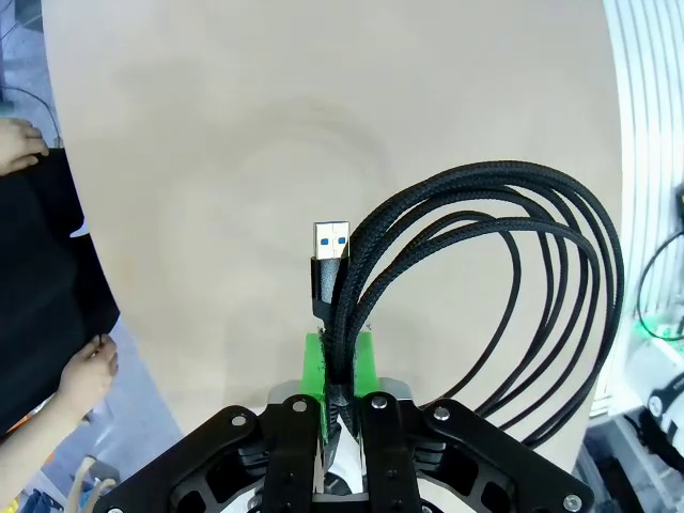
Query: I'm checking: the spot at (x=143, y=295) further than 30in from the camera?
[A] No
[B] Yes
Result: A
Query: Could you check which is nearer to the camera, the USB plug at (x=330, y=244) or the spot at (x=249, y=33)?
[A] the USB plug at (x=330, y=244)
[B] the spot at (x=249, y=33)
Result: A
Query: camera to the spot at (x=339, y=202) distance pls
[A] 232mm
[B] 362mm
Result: B
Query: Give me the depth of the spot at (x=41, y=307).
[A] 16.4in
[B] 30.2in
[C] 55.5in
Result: A
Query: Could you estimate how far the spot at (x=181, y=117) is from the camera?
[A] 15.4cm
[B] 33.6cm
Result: B
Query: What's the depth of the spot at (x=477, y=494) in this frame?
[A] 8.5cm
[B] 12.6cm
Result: A
